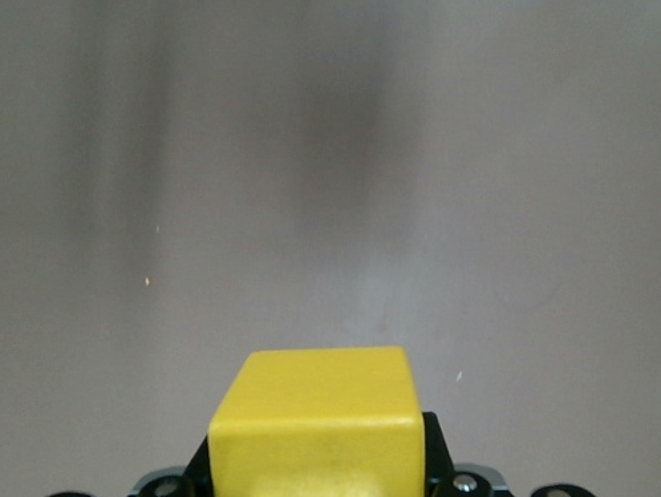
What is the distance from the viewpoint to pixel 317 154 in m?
0.416

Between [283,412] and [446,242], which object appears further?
[446,242]

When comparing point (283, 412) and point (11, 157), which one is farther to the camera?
point (11, 157)

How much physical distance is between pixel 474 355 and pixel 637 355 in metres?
0.139

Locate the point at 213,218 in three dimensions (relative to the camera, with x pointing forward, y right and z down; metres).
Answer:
(0.426, -0.095, -0.024)

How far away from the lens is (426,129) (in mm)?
409

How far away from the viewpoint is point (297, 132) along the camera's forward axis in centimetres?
41.5

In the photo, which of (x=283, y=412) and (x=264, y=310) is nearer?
(x=283, y=412)

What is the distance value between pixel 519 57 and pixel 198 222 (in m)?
0.290

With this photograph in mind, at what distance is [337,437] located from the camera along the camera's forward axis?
13.3 cm

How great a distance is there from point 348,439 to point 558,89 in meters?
0.365

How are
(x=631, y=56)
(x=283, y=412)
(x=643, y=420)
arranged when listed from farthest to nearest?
(x=643, y=420)
(x=631, y=56)
(x=283, y=412)

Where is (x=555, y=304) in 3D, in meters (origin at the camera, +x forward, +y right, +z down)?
(0.417, 0.187, 0.047)

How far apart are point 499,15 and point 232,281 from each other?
30.2cm

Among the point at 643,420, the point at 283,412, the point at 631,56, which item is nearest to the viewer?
the point at 283,412

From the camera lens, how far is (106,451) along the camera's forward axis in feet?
1.483

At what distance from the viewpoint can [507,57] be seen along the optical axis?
39.9cm

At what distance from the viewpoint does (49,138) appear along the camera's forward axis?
0.428 meters

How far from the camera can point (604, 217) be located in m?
0.407

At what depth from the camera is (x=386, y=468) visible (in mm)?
132

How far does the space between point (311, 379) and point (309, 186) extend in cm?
27.4

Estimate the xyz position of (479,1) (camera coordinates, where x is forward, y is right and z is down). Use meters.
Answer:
(0.396, 0.118, -0.194)

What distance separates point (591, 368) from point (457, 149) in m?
0.217
